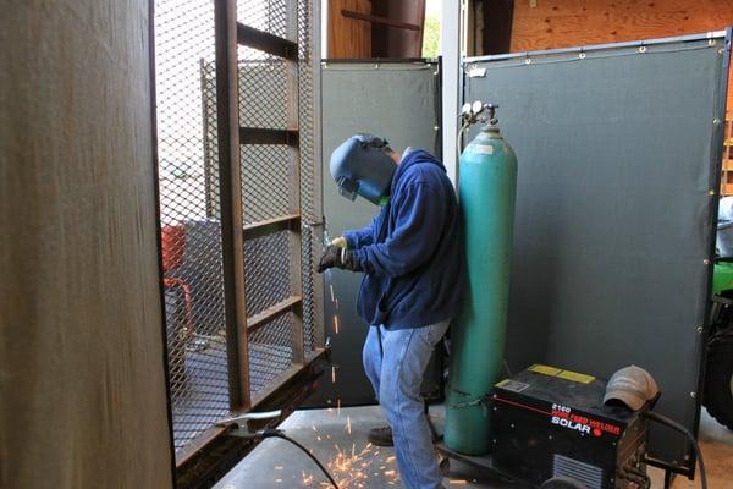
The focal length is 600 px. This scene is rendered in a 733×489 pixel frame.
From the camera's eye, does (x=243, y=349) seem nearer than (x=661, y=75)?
Yes

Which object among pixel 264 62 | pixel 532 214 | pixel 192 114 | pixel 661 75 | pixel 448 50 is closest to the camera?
pixel 192 114

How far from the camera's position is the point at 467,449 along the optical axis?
10.6ft

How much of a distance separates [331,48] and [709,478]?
160 inches

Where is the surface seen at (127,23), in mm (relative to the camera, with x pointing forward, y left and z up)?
(958, 384, 354)

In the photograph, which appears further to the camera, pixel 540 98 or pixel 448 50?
pixel 448 50

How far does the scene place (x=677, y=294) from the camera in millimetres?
2990

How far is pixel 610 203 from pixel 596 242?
0.72 ft

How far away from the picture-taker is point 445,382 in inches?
145

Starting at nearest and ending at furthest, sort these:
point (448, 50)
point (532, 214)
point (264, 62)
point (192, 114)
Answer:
point (192, 114)
point (264, 62)
point (532, 214)
point (448, 50)

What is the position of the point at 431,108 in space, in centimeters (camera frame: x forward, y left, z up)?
(375, -41, 86)

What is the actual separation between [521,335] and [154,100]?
9.32 ft

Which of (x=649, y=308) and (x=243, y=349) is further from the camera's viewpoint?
(x=649, y=308)

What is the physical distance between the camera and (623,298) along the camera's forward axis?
3.16m

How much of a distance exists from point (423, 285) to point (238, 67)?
1432 millimetres

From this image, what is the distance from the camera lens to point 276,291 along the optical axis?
2400 millimetres

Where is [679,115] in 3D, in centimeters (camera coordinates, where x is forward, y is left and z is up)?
(288, -152, 62)

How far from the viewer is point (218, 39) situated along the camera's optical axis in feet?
5.84

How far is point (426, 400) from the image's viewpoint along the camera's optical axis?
3783 millimetres

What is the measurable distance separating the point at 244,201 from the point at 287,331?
2.07 feet

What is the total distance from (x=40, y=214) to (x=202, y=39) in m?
1.18

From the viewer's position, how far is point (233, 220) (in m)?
1.86

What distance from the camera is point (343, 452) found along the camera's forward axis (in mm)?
3559
